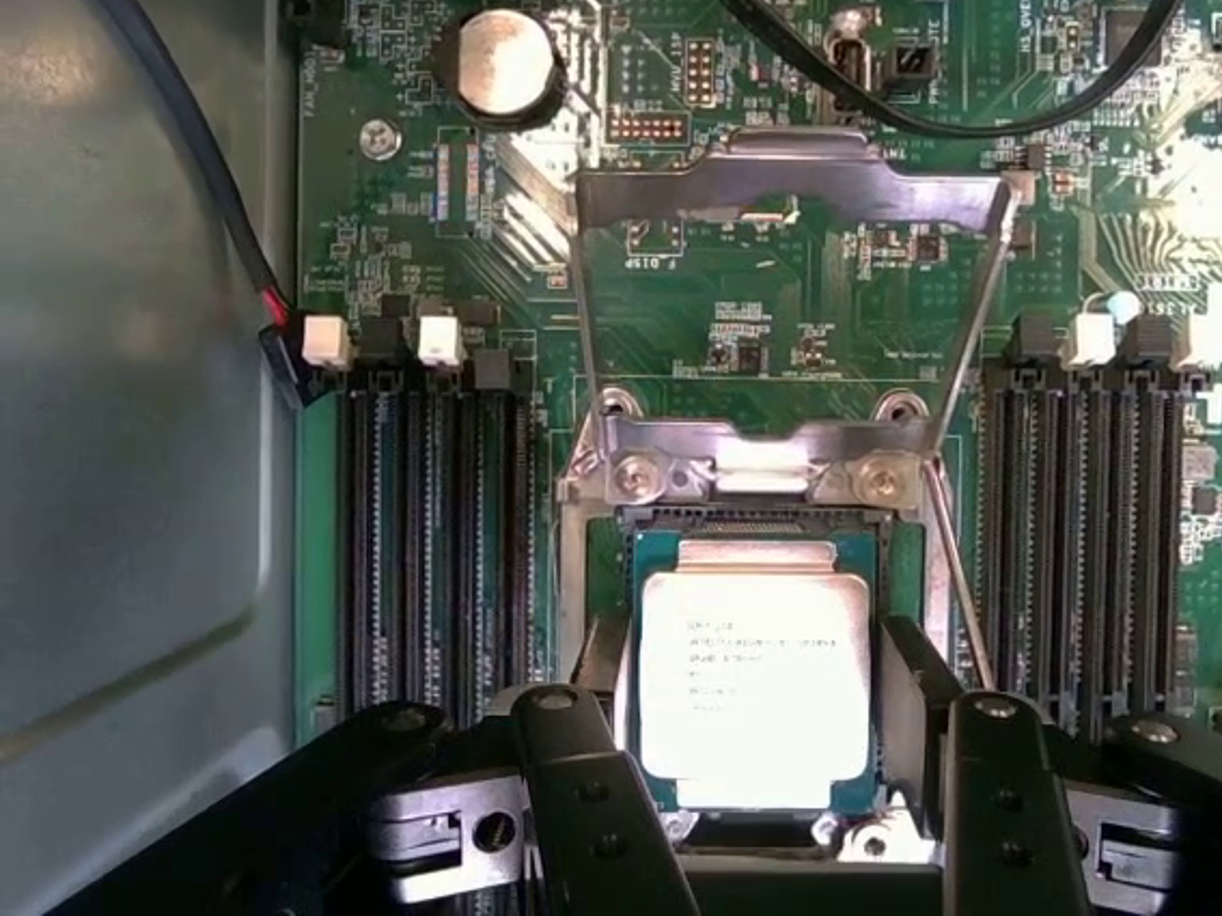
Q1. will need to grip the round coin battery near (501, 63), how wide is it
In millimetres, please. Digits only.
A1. 22

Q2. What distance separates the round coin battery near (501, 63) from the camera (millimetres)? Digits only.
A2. 160

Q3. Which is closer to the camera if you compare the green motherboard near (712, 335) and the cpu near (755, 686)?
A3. cpu

